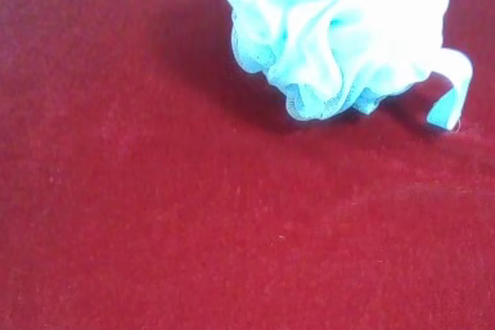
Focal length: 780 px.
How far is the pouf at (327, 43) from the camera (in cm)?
47.0
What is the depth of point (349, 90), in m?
0.467
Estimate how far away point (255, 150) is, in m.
0.483
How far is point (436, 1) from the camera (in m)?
0.461
